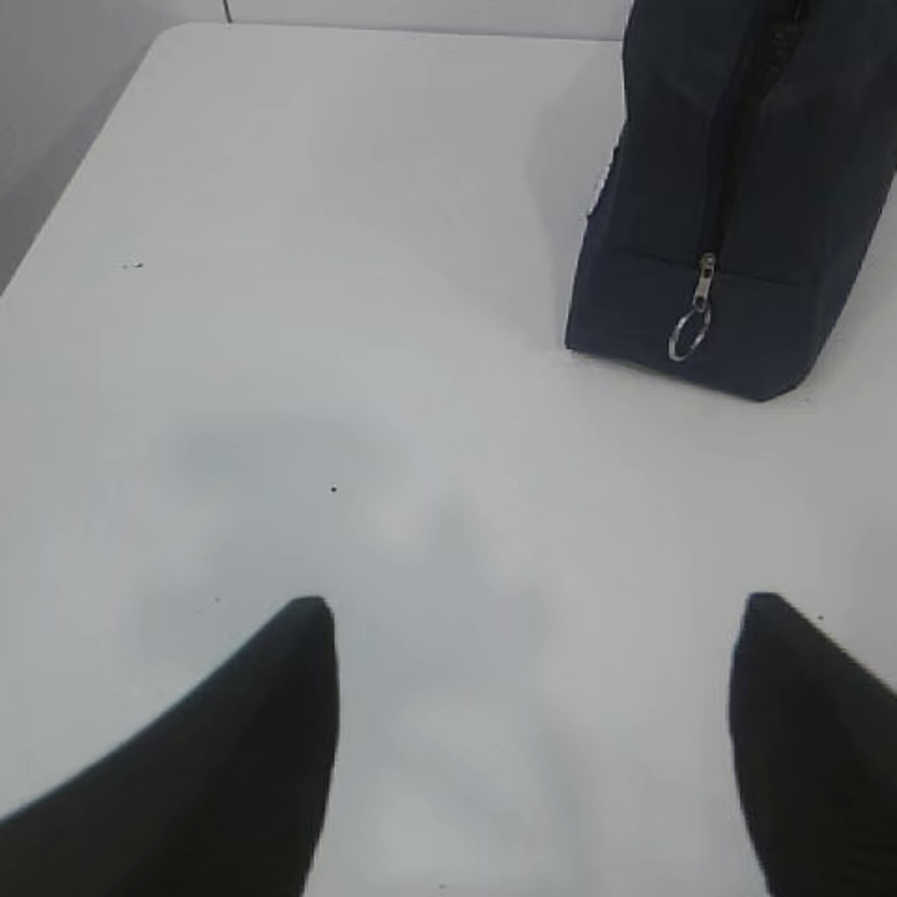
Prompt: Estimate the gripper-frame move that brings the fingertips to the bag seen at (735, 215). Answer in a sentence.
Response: It's 76 mm to the right, 24 mm up and 244 mm forward.

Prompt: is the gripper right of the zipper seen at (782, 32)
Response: no

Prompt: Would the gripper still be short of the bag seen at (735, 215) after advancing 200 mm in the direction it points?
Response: yes

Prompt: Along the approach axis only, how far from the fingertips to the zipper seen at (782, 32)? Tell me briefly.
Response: 249 mm.

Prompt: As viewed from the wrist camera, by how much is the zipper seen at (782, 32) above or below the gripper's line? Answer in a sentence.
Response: Shift 85 mm up to line up.

